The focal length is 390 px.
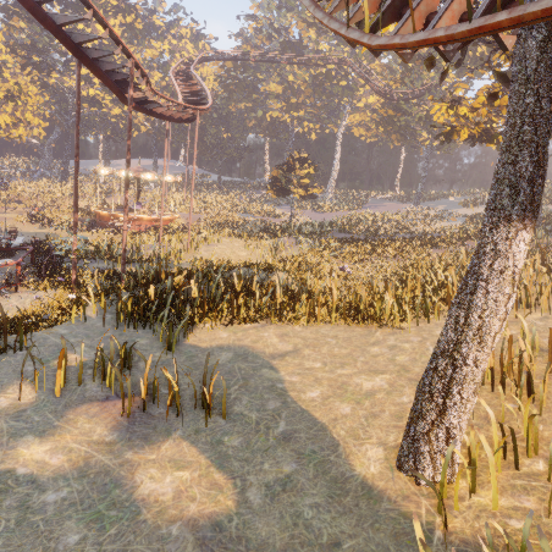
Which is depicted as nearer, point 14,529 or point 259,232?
point 14,529

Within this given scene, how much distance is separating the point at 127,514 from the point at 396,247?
74.6 feet

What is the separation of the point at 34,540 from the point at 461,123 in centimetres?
2627

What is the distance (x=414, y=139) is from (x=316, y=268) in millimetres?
36454

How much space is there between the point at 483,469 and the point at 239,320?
8.14 meters

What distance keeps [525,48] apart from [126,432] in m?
8.61

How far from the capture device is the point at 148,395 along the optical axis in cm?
871

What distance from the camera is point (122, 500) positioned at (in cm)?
594

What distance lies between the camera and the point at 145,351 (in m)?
10.7

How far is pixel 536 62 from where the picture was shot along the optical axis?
4.50m

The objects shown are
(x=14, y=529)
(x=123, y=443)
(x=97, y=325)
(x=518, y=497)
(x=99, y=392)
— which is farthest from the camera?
(x=97, y=325)

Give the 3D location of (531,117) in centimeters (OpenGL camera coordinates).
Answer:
(318, 197, -466)

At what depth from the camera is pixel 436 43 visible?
5367 mm

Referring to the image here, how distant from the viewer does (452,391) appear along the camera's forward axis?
5.51 metres

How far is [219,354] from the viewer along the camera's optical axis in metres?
10.8

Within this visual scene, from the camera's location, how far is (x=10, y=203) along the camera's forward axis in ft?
150

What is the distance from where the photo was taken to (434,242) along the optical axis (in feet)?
83.5

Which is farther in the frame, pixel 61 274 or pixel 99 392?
pixel 61 274

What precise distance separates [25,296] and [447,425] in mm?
16134

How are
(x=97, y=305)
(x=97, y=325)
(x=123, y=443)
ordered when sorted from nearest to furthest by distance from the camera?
1. (x=123, y=443)
2. (x=97, y=325)
3. (x=97, y=305)

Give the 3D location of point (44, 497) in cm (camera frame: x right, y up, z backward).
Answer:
(-330, -313, -588)

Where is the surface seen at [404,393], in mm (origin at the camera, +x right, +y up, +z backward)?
(2784, -2495, -8565)
